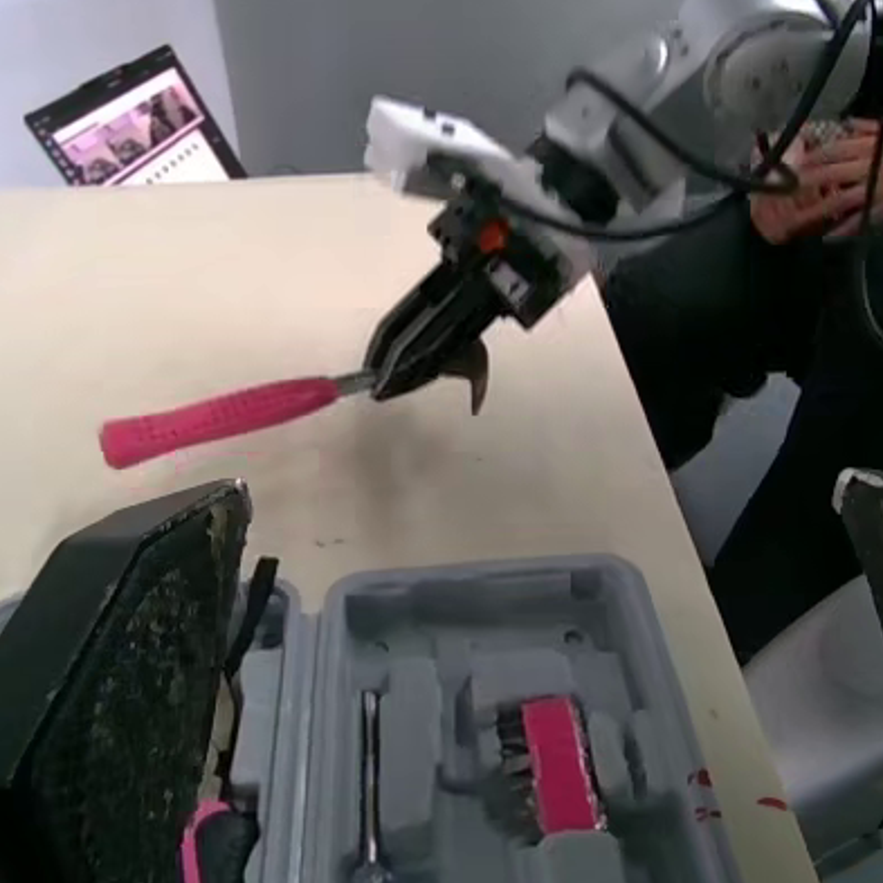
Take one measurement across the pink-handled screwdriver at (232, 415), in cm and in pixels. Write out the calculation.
Actual size ≈ 12.2 cm
Opposite edges: (101, 448), (373, 380)
Apparent size = √((373 − 101)² + (448 − 380)²) = 280 px
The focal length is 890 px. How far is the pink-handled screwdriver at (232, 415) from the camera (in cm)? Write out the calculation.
Distance = focal length × actual size / apparent size = 890 × 12.2 / 280 = 38.8 cm
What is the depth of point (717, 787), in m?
0.27
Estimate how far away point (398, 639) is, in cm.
31.7
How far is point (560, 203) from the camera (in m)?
0.36
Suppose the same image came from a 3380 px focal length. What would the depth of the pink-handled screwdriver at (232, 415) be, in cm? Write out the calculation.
Distance = focal length × actual size / apparent size = 3380 × 12.2 / 280 = 147.3 cm
